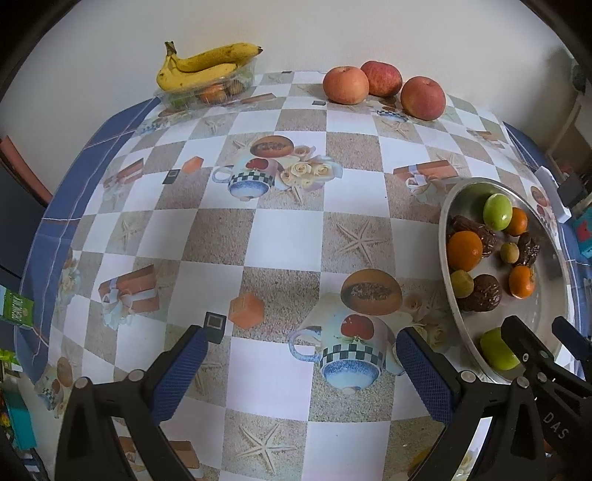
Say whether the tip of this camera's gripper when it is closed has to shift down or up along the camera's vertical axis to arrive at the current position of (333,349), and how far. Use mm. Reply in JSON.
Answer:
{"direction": "down", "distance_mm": 34}

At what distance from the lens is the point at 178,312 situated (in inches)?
7.13

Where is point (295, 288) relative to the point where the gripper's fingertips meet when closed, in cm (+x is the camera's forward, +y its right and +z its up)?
(5.6, -0.3, 1.1)

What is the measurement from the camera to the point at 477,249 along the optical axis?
157 mm

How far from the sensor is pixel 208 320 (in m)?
0.178

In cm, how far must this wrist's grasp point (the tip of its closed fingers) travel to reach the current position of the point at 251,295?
6.8

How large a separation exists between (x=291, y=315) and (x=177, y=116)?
0.408 metres

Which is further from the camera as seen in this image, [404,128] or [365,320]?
[404,128]

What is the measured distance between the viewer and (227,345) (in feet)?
0.554

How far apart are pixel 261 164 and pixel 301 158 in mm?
46

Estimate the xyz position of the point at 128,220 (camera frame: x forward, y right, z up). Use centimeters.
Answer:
(22.6, -21.8, 5.1)

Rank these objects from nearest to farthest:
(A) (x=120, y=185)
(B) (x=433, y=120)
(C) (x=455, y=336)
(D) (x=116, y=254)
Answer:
(C) (x=455, y=336), (D) (x=116, y=254), (A) (x=120, y=185), (B) (x=433, y=120)

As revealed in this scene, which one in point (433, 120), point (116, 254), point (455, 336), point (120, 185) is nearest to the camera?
point (455, 336)

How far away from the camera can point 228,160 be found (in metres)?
0.249

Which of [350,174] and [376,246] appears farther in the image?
[350,174]

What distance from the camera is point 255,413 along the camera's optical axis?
0.481ft

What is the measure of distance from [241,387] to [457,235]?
22.4 centimetres

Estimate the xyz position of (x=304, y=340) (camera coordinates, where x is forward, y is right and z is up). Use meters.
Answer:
(0.168, 0.004, -0.062)

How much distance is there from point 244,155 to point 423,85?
0.965ft

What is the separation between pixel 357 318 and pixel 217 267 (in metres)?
0.130

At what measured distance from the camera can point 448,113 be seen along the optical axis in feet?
0.984

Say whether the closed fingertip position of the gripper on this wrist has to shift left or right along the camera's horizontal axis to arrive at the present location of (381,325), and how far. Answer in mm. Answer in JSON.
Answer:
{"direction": "right", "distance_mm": 66}

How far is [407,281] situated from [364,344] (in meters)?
0.067

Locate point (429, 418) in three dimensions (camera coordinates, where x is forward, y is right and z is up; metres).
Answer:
(0.134, 0.110, -0.134)

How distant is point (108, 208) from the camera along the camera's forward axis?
23.9cm

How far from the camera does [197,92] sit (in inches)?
11.38

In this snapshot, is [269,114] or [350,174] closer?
[350,174]
